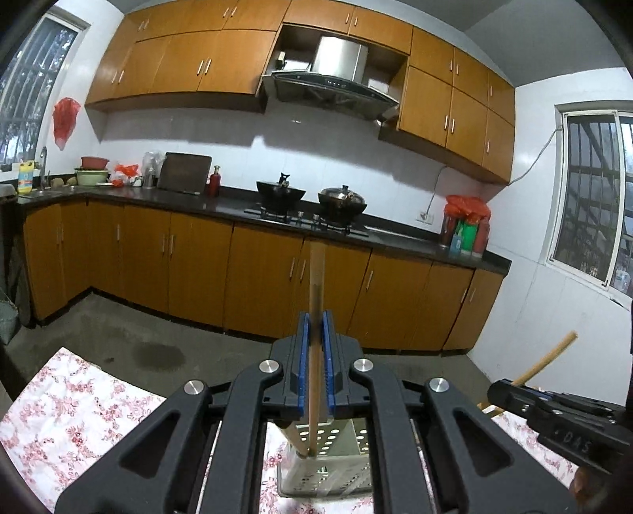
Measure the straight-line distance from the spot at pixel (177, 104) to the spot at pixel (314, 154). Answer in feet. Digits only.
3.9
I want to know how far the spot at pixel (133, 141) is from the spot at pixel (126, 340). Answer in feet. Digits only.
5.4
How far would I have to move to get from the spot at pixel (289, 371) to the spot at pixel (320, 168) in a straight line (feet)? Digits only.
5.9
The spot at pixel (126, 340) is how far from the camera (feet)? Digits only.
3.4
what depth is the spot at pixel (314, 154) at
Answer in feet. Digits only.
5.6
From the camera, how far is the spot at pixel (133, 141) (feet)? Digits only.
4.9
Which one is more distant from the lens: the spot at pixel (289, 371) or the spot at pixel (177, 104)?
spot at pixel (177, 104)
